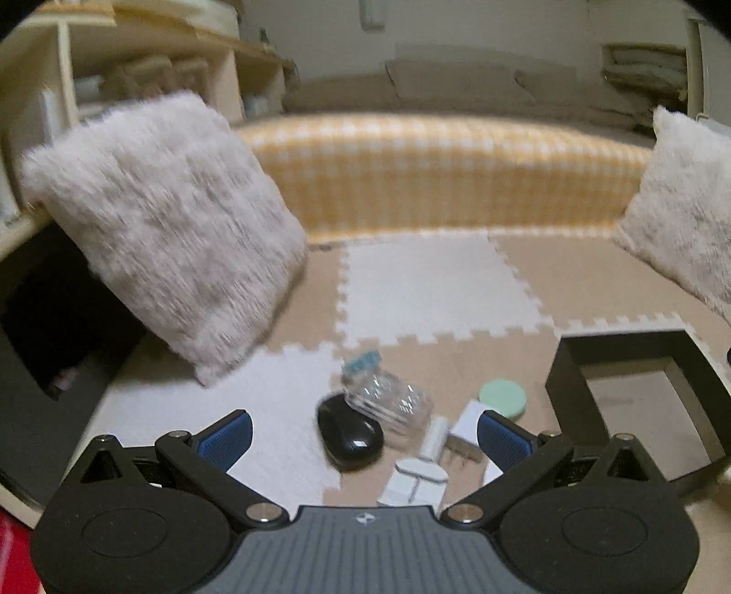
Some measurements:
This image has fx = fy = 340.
Input: I need the width of the glossy black computer mouse at (351, 436). Use a full sentence.
Output: The estimated width of the glossy black computer mouse at (351, 436) is 2 inches.
Input: What's the depth of the glossy black computer mouse at (351, 436) in this frame? Use a full sentence.
Output: The image puts the glossy black computer mouse at (351, 436) at a depth of 11 inches.
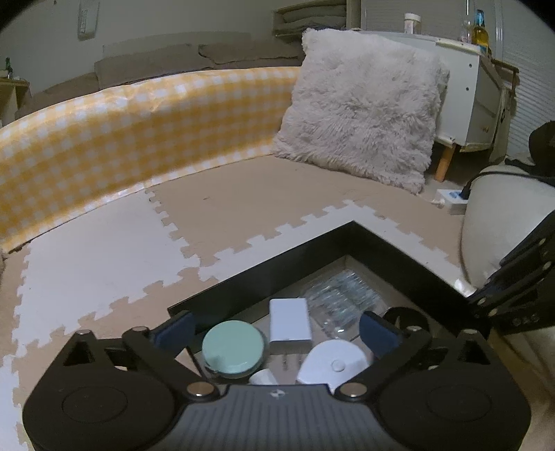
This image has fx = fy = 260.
Input: What's the depth of the white power strip at (447, 199) in this frame? Use a full sentence.
Output: The image puts the white power strip at (447, 199) at a depth of 17 inches.
